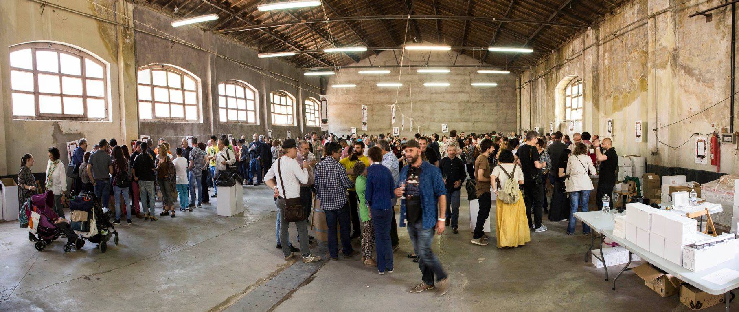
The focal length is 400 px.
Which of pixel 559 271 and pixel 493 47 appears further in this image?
pixel 493 47

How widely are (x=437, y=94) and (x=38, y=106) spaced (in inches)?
733

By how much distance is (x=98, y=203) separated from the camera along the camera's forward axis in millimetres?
5375

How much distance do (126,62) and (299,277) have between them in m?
8.56

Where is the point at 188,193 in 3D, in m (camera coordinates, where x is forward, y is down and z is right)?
(8.45, 0.78, -3.79)

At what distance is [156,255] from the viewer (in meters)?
5.06

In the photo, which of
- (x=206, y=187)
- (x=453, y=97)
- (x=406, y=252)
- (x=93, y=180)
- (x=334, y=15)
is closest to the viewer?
(x=406, y=252)

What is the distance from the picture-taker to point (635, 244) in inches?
142

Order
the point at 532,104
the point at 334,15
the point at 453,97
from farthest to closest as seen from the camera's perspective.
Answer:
the point at 453,97
the point at 532,104
the point at 334,15

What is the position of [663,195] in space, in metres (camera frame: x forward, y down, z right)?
(6.92, 0.67, 5.05)

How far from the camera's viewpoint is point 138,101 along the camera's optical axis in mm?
10656

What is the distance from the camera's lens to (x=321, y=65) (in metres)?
22.3

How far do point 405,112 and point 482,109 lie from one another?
4.39 metres

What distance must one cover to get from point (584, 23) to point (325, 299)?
39.6 feet

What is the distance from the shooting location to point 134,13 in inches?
405

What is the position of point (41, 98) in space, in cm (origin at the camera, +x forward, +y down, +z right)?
(851, -120, -691)

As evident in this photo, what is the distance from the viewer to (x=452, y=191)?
19.6 ft

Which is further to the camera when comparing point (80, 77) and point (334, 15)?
point (334, 15)

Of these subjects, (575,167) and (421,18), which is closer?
(575,167)

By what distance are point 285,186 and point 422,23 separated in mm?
16663

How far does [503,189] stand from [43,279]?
522 cm

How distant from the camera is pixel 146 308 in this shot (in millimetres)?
3584

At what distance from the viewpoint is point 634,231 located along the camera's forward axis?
11.8 ft
